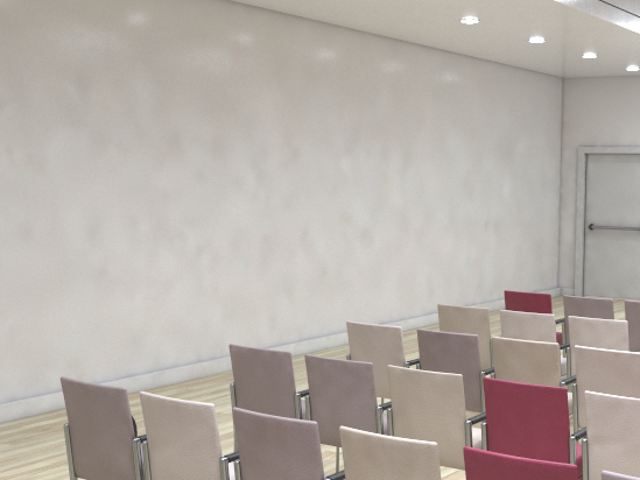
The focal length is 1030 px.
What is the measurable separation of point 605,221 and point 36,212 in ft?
34.1

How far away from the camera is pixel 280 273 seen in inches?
418

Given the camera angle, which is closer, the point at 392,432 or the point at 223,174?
the point at 392,432

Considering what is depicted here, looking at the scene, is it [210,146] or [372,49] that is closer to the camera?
[210,146]

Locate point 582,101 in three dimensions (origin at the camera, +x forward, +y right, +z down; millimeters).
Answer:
(16124, 4163, -2194)

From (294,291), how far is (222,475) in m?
6.29

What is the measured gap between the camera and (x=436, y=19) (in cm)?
1050

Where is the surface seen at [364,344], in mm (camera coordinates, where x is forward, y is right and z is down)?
(7024, 303, 707)

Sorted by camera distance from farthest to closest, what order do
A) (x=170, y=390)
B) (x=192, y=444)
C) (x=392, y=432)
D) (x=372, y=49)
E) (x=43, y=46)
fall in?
1. (x=372, y=49)
2. (x=170, y=390)
3. (x=43, y=46)
4. (x=392, y=432)
5. (x=192, y=444)

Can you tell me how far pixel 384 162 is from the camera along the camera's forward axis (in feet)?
39.7

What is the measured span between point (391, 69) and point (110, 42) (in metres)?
4.35

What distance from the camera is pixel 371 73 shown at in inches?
465

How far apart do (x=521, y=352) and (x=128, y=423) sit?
101 inches

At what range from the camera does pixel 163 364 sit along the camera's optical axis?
934 cm

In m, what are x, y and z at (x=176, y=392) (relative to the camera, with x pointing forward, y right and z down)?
(9.00, -1.22, 1.30)

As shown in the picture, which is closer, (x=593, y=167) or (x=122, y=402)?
(x=122, y=402)

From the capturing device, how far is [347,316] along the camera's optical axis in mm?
11659

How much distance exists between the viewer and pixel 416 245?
12.8 m

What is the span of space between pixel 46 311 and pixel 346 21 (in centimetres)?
454

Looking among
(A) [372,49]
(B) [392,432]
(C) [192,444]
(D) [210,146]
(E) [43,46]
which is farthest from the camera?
(A) [372,49]

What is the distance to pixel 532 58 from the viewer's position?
13.7 metres

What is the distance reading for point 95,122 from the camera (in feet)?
28.1

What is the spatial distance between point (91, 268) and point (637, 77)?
1008 centimetres
